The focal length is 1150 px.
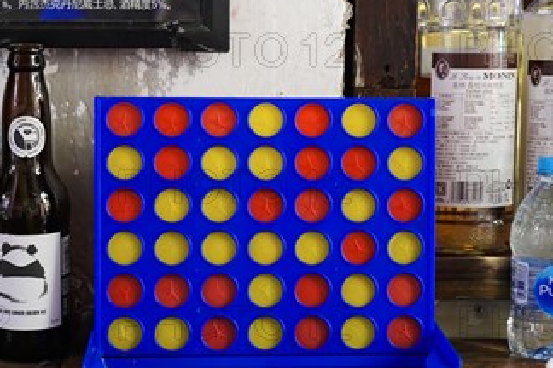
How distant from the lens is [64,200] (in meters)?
1.23

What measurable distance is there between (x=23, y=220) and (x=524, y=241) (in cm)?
54

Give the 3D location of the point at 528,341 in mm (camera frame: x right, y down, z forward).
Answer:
(275, 173, 1247)

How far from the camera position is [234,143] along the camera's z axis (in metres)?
1.15

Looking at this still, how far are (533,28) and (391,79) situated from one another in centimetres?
17

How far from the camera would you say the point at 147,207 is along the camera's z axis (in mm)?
1142

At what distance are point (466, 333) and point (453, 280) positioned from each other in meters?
0.09

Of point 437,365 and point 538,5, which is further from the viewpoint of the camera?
point 538,5

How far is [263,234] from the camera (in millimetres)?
1151

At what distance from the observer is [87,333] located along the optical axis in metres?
1.32

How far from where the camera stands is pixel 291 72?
1.31m

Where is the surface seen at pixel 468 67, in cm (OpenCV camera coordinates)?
(21, -13, 126)

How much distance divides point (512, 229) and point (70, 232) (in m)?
0.50

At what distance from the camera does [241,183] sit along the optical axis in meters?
1.15

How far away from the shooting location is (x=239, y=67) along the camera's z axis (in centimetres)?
131

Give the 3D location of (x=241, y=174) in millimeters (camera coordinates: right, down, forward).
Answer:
(-35, -9, 1147)

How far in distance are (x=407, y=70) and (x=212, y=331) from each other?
0.38m

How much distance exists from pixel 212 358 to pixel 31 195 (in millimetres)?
257

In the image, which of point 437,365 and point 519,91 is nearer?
point 437,365

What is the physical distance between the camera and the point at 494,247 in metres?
1.32
